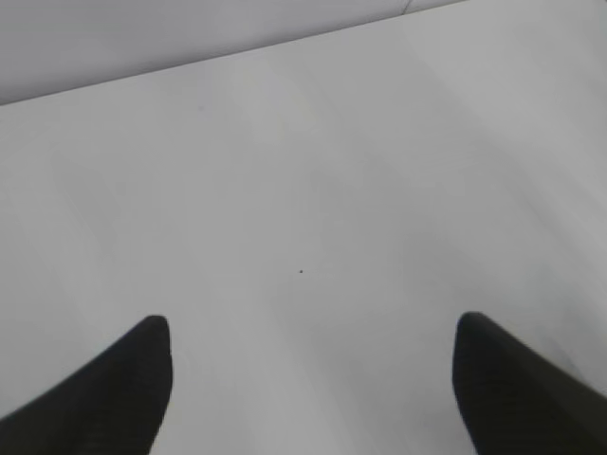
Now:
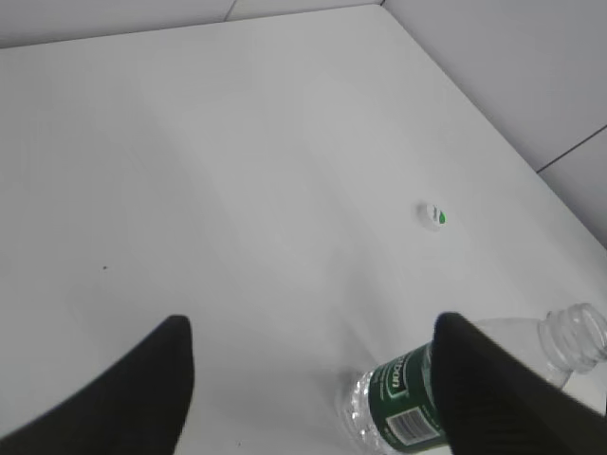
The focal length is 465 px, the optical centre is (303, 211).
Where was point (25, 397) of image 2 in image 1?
[225, 404]
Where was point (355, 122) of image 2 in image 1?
[551, 112]
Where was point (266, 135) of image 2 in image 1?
[448, 132]
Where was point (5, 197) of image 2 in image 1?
[204, 206]
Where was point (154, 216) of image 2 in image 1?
[335, 223]
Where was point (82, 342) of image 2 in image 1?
[275, 351]
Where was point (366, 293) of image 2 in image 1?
[580, 317]
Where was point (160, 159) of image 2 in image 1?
[340, 164]
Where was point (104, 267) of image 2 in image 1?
[292, 275]
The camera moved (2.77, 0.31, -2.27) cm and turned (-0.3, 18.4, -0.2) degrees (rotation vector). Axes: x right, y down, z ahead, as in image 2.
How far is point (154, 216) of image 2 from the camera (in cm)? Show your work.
Same point in image 1: (335, 223)
Lens distortion: small
Corrected for the turn = (335, 223) rotated by (0.3, -18.4, 0.2) degrees = (183, 221)
Shift in x = 183 − 154 = 29 px
Pixels from centre = 183 − 303 = -120 px
Depth = (focal length × move right − pixels from centre × move ahead) / shift = (465 × 2.77 − (-120) × (-2.27)) / 29 = (1288.05 − 272.4) / 29 = 1015.65 / 29 = 35.0 cm
